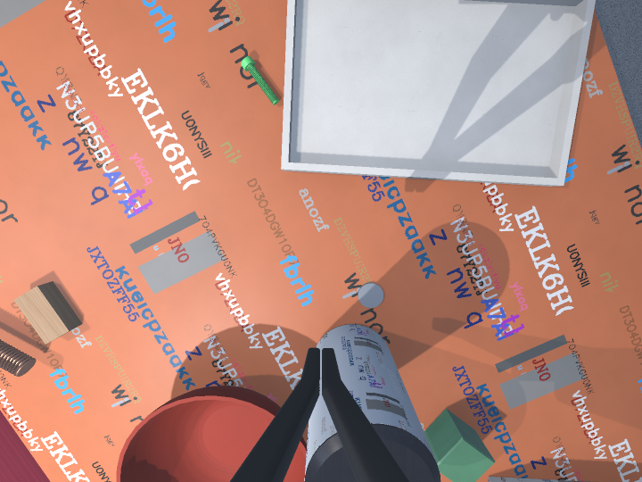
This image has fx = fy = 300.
What's the distance from my viewpoint to the tray at (x=434, y=87)?
1. 0.229 m
2. 0.134 m
3. 0.079 m
4. 0.046 m
Answer:
1. 0.229 m
depth check: the bowl at (x=201, y=437) vs the can at (x=378, y=403), which is farther
1. the can
2. the bowl
Answer:
2. the bowl
the camera and the block at (x=457, y=449) more than 0.1 m apart?
1. Yes
2. No
Answer:
1. Yes
What's the camera's distance to the coin at (x=370, y=295)?
1. 0.084 m
2. 0.048 m
3. 0.254 m
4. 0.146 m
Answer:
3. 0.254 m
Compute the depth of the bolt at (x=251, y=69) in camera coordinates.
1. 0.069 m
2. 0.039 m
3. 0.125 m
4. 0.225 m
Answer:
4. 0.225 m
